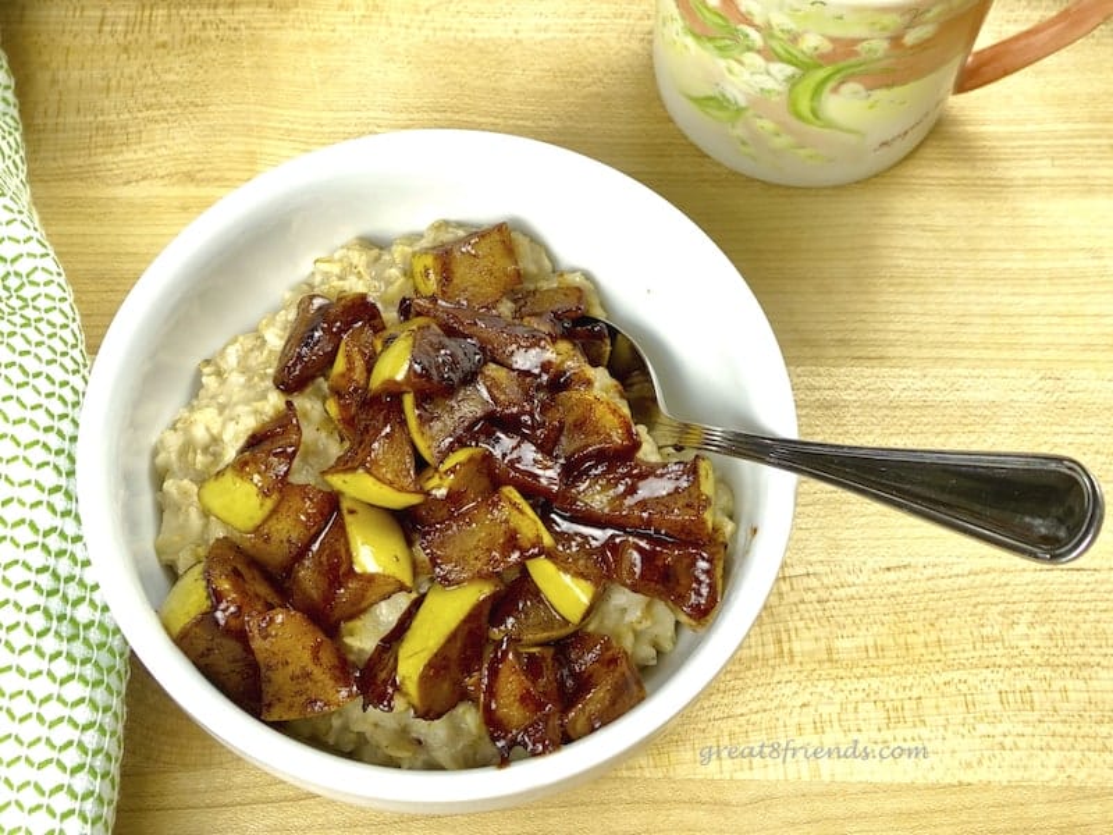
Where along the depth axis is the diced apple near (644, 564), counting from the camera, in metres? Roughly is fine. I'd say 0.40 m.
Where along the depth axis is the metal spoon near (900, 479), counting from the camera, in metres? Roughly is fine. I'd say 0.39 m.
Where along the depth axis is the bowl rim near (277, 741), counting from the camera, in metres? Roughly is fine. I'd say 0.38 m.
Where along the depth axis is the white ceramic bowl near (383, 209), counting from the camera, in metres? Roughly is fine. I'd say 0.46 m.
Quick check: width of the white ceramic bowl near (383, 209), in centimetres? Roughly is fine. Close to 16 cm.
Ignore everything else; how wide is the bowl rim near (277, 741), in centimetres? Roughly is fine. 15 cm, roughly.
